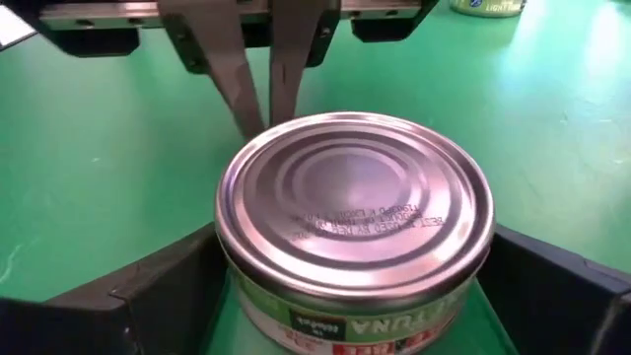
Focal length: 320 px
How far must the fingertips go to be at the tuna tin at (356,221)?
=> around 3.0cm
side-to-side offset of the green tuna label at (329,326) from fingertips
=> 0.8cm to the left
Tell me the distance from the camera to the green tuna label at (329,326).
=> around 7.2cm
